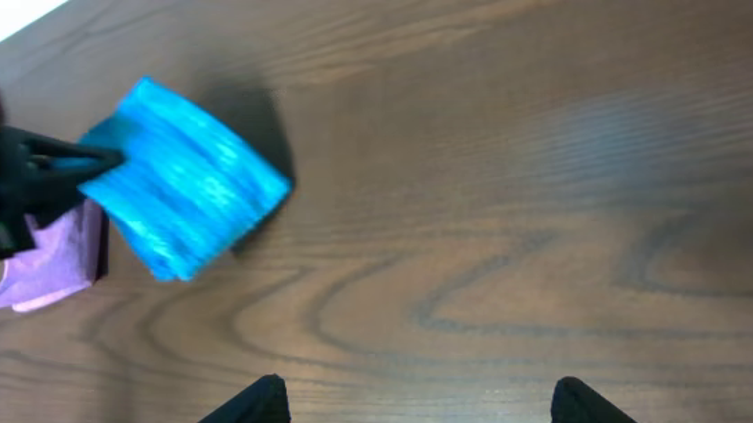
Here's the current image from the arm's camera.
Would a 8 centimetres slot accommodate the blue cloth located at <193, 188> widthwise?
no

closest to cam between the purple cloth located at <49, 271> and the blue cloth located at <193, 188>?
the blue cloth

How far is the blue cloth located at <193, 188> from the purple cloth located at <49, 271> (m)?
0.257 metres

